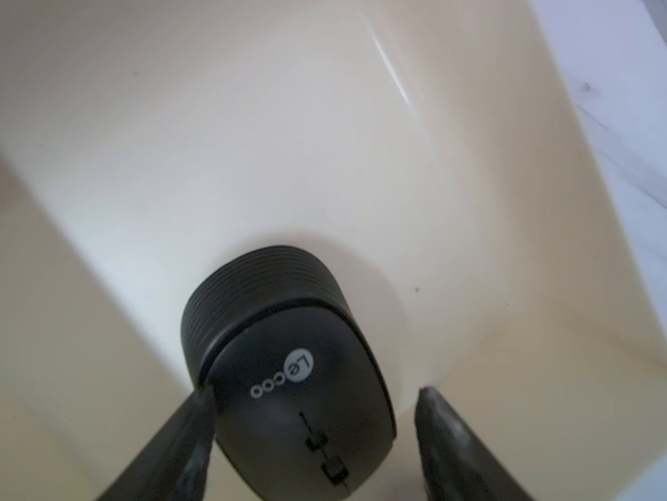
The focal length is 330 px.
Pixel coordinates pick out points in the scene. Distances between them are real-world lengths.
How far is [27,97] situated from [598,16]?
34.4cm

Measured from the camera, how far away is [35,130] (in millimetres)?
112

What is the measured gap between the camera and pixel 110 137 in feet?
0.386

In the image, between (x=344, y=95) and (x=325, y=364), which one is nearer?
(x=325, y=364)

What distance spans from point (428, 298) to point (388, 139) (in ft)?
0.250

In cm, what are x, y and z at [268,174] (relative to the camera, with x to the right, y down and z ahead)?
(-2.8, -3.1, 13.5)

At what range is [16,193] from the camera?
11.3 cm

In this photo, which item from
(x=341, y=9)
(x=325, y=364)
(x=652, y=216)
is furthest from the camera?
(x=652, y=216)

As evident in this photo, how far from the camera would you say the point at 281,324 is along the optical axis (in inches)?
3.98

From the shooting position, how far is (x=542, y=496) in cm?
13.5

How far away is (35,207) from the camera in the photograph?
4.54 inches

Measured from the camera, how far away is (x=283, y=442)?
0.352ft

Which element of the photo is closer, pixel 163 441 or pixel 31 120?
pixel 163 441

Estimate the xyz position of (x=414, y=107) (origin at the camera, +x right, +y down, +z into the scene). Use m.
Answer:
(0.038, -0.063, 0.151)

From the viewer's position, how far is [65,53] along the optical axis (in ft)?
0.366

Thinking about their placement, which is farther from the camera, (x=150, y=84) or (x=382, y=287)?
(x=382, y=287)

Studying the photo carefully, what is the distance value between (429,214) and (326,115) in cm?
6.7

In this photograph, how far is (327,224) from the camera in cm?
14.6

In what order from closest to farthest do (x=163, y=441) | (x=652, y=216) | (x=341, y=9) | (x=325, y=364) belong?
(x=163, y=441) → (x=325, y=364) → (x=341, y=9) → (x=652, y=216)

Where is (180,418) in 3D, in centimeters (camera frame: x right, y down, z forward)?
(-3.8, 3.8, 8.0)

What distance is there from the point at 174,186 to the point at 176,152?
0.042ft

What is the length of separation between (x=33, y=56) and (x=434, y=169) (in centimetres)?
17.0

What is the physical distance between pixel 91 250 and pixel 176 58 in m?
0.079
